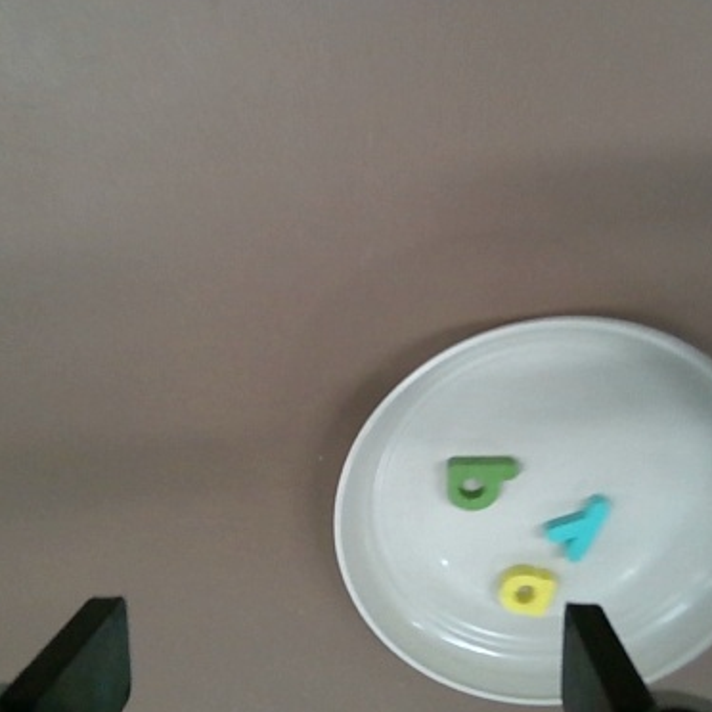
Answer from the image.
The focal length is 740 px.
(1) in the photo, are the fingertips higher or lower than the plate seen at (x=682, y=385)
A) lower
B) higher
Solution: A) lower
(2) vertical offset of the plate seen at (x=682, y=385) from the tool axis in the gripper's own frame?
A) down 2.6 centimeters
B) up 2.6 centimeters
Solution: B) up 2.6 centimeters
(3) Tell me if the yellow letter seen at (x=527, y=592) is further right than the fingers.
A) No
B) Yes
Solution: B) Yes
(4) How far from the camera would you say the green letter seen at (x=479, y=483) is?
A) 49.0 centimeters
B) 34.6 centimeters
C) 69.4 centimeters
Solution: B) 34.6 centimeters
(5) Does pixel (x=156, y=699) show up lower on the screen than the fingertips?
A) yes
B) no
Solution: A) yes
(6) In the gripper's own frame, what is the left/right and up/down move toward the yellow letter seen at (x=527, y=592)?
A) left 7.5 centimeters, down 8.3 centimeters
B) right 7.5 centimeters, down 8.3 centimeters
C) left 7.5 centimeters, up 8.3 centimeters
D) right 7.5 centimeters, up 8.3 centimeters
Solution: B) right 7.5 centimeters, down 8.3 centimeters
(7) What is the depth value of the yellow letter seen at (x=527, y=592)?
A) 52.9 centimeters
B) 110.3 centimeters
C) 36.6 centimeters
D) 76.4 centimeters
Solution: C) 36.6 centimeters
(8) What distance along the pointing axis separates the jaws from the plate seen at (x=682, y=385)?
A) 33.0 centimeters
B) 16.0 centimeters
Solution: B) 16.0 centimeters
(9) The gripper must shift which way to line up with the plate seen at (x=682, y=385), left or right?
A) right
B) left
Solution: A) right
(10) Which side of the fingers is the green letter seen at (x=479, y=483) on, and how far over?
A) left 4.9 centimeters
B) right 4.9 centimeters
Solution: B) right 4.9 centimeters
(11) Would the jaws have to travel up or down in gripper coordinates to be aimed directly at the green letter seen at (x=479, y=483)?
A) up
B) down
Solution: B) down
